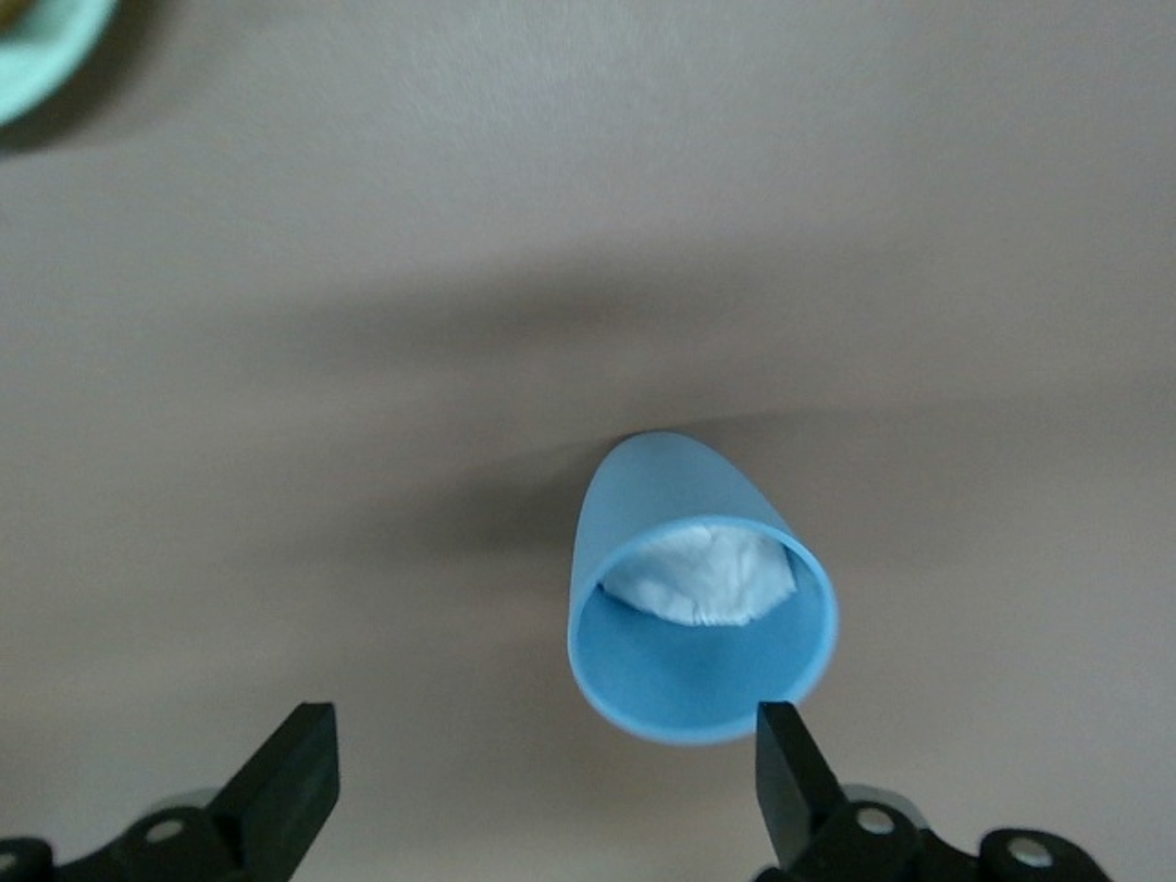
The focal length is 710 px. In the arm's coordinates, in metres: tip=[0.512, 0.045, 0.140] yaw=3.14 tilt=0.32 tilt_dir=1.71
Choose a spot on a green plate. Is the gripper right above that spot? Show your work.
Green plate: at (56, 35)
Going straight down, the gripper lands at: (551, 463)
Error right in the image ≈ -0.145 m
Error up in the image ≈ 0.157 m
Image right, in the arm's axes = (cos(yaw), sin(yaw)) = (cos(3.14), sin(3.14)) = (-1.000, 0.002)
Image up, in the arm's axes = (-sin(yaw), cos(yaw)) = (-0.002, -1.000)
Move = error right · image right + error up · image up = -0.145 · (-1.000, 0.002) + 0.157 · (-0.002, -1.000) = (0.145, -0.157) m
Target = tip + move = (0.512, 0.045) + (0.145, -0.157) = (0.657, -0.112) m
Distance to move = √(0.145² + (-0.157)²) = 0.214 m
Lined up (within 0.02 m)? 0.214 ≥ 0.02, so no
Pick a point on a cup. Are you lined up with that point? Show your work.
Cup: at (675, 684)
Going straight down, the gripper lands at: (551, 463)
Error right in the image ≈ 0.041 m
Error up in the image ≈ -0.048 m
Image right, in the arm's axes = (cos(yaw), sin(yaw)) = (cos(3.14), sin(3.14)) = (-1.000, 0.002)
Image up, in the arm's axes = (-sin(yaw), cos(yaw)) = (-0.002, -1.000)
Move = error right · image right + error up · image up = 0.041 · (-1.000, 0.002) + (-0.048) · (-0.002, -1.000) = (-0.041, 0.048) m
Target = tip + move = (0.512, 0.045) + (-0.041, 0.048) = (0.471, 0.093) m
Distance to move = √((-0.041)² + 0.048²) = 0.063 m
Lined up (within 0.02 m)? 0.063 ≥ 0.02, so no
